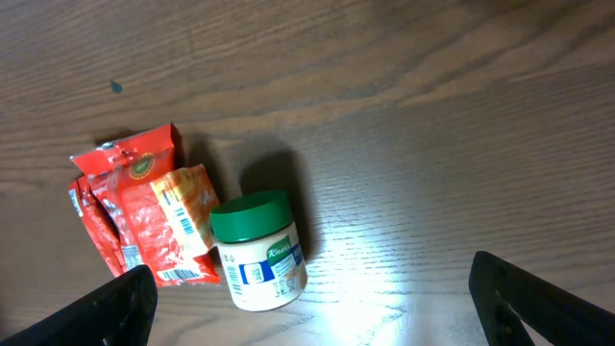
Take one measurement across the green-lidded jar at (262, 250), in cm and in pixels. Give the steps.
Physical size ≈ 6.2 cm
Edges: (222, 262), (298, 241)
Size in the image = √((298 - 222)² + (262 - 241)²) = 79 px
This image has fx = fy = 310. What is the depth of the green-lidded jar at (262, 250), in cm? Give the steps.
Depth = focal length · physical size / size in the image = 310 · 6.2 / 79 = 24.3 cm
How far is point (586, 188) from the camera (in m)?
0.22
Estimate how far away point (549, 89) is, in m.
0.22
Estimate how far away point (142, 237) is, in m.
0.29
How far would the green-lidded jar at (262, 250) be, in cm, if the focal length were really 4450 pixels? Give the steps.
Depth = focal length · physical size / size in the image = 4450 · 6.2 / 79 = 349.2 cm
